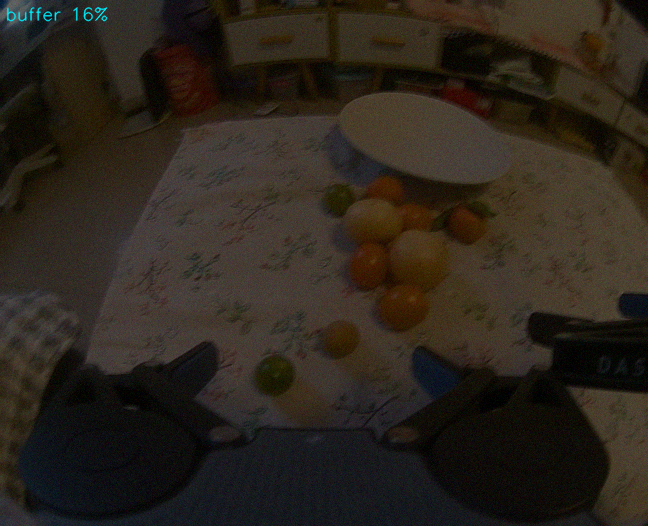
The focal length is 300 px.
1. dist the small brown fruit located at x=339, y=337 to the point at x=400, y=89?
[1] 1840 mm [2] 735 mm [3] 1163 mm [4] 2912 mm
3
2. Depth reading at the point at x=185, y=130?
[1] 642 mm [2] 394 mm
2
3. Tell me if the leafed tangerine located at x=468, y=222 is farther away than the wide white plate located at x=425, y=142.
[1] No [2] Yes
1
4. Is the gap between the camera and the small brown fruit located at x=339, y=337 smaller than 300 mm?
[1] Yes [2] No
1
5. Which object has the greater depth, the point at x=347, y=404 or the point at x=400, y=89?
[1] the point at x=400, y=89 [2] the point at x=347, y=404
1
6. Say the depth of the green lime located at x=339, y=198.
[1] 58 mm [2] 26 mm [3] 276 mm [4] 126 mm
3
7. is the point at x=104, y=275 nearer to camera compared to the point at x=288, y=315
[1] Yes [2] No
2
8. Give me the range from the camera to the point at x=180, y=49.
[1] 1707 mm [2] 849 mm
2
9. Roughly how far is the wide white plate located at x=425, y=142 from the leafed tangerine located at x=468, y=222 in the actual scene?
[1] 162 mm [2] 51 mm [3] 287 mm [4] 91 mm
1
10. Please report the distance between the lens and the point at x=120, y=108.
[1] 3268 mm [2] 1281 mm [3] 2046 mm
2
